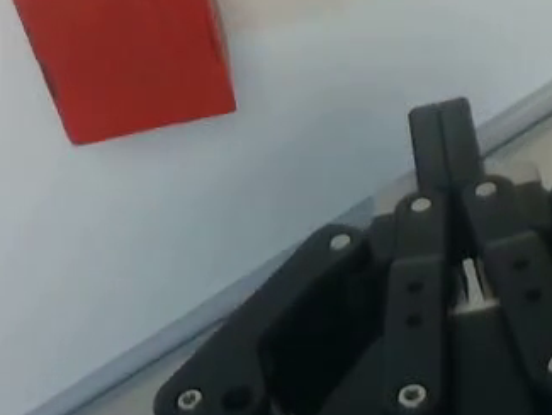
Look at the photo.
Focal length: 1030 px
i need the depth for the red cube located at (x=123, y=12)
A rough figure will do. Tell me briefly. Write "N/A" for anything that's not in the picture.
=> Maybe 11 inches.
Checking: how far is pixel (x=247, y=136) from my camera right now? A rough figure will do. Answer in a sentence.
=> It's about 14 inches away.
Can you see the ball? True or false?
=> False.
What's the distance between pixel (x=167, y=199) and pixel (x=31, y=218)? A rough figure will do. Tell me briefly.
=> approx 2 inches
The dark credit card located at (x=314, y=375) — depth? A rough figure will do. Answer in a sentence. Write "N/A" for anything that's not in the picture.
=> N/A
